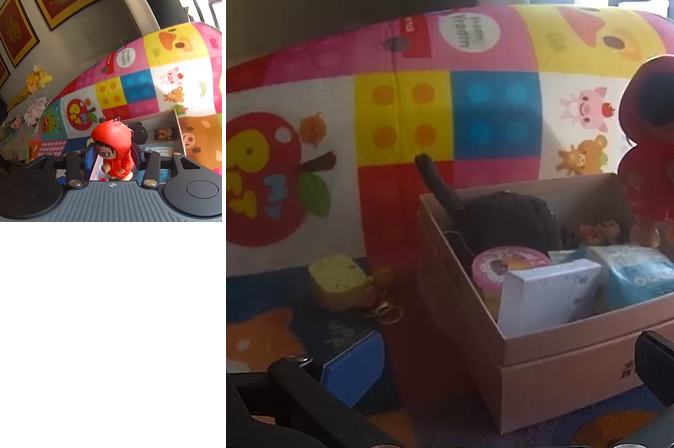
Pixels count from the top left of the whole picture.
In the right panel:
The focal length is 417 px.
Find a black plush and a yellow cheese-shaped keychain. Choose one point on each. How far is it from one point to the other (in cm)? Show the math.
Black plush: pixel (506, 217), depth: about 31.6 cm
Yellow cheese-shaped keychain: pixel (342, 282), depth: about 29.3 cm
Difference in the image plane: about 13.2 cm
Depth difference = 31.6 - 29.3 = 2.3 cm
Total distance = sqrt(difference in the image plane^2 + depth difference^2) = sqrt(13.2^2 + 2.3^2) = 13.4 cm
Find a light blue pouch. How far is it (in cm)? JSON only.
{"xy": [639, 276], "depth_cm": 27.2}
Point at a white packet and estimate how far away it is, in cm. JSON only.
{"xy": [548, 296], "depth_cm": 26.0}
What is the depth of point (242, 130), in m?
0.34
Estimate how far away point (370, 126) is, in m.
0.38
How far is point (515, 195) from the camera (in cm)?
33.4
